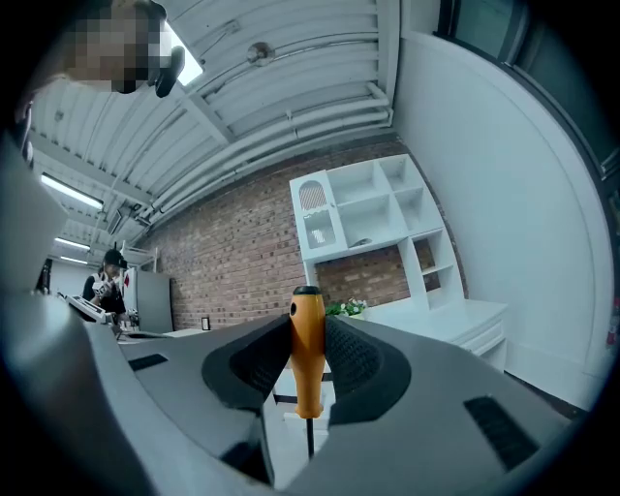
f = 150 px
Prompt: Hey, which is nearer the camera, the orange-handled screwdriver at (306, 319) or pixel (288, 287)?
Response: the orange-handled screwdriver at (306, 319)

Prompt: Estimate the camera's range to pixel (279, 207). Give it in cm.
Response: 146 centimeters

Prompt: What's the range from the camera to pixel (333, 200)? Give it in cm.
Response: 99 centimeters

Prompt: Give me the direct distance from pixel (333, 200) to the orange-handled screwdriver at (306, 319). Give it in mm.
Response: 987 millimeters

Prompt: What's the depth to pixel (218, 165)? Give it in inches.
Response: 58 inches

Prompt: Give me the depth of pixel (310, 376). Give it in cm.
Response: 9 centimeters

